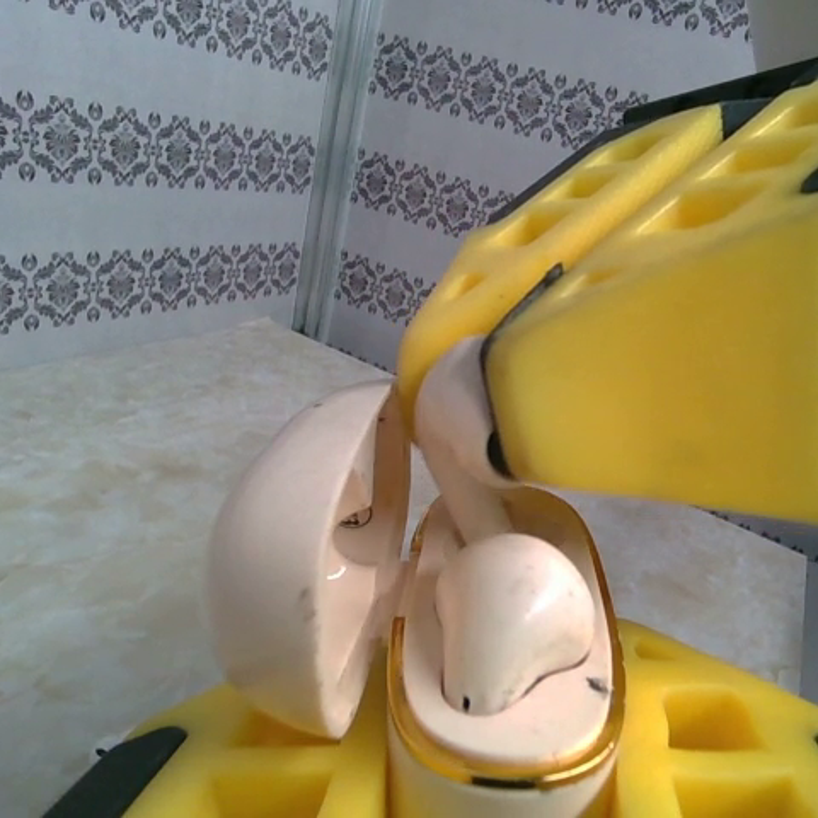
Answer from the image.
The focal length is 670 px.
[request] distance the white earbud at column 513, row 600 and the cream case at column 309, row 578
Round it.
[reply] Looks like 2 cm.
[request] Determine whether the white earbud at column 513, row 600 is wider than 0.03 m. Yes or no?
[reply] no
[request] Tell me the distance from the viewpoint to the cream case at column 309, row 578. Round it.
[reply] The cream case at column 309, row 578 sits about 7 cm away.
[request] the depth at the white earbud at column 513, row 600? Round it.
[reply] Maybe 7 cm.
